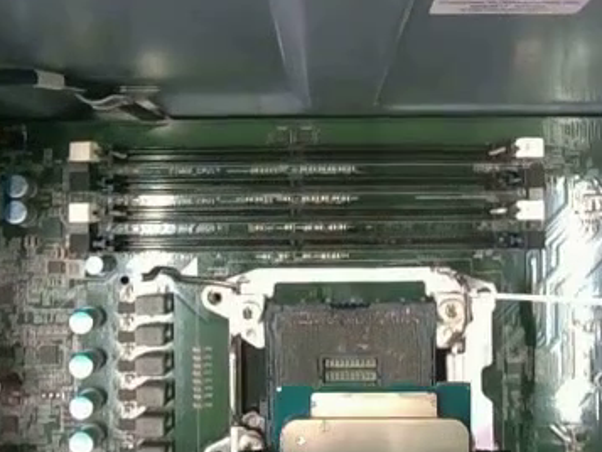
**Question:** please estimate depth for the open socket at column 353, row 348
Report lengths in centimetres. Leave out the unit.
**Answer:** 23.2

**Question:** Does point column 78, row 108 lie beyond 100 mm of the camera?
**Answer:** Yes

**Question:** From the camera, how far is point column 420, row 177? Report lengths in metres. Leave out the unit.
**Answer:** 0.233

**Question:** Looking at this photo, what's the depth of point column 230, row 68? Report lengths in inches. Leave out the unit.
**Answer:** 7.1

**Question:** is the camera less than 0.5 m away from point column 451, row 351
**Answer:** Yes

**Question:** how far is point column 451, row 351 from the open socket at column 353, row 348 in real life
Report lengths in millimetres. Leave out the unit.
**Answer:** 34

